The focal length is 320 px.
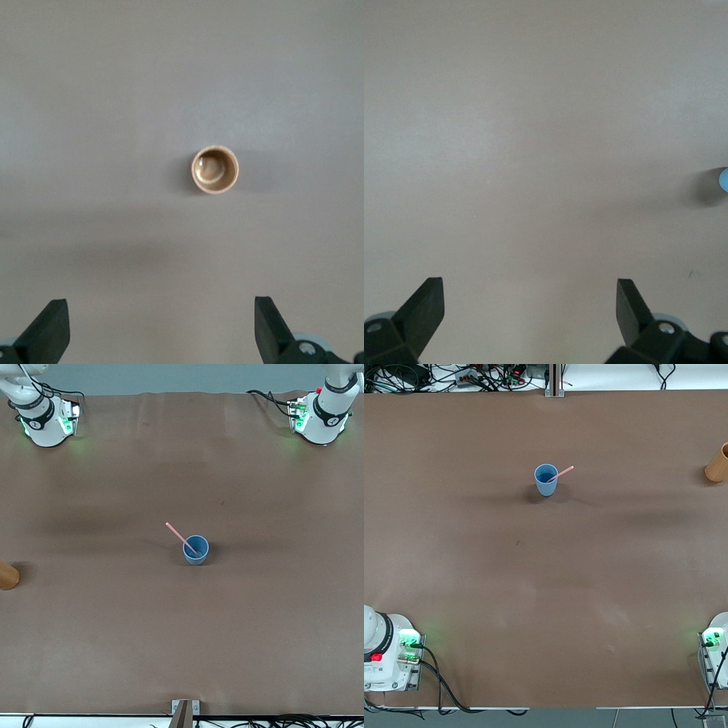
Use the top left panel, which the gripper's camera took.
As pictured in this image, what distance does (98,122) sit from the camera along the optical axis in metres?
0.651

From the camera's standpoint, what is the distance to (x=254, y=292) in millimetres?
673

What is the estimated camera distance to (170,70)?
63.9 cm

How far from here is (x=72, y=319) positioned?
27.07 inches

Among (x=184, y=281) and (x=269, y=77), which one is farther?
(x=184, y=281)

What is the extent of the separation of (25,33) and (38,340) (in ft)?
2.253

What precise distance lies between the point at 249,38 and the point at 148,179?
0.348 metres

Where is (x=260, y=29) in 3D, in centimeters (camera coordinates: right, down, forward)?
(15.6, -30.3, 62.7)

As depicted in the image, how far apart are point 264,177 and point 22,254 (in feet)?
1.778

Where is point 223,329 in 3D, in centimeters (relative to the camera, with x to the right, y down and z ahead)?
(9.0, 32.3, 68.2)

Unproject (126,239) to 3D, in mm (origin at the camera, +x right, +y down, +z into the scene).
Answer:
(-117, 123, 671)

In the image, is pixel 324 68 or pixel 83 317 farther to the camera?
pixel 83 317

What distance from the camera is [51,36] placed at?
2.098 ft

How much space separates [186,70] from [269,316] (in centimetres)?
58.2

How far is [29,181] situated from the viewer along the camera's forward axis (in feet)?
2.180

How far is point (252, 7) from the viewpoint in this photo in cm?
62.4

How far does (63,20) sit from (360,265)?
797 mm

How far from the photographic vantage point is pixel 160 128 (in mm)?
649

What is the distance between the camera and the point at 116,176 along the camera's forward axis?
0.660 metres

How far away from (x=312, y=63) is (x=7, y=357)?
2.240ft
